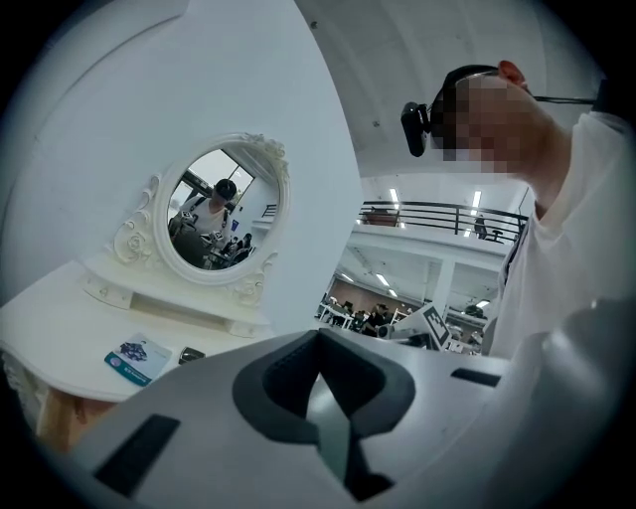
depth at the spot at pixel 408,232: 256.8cm
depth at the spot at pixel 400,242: 267.5cm
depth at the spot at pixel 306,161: 75.1cm
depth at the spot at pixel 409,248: 251.3cm
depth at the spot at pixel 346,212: 114.9cm
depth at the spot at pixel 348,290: 551.6cm
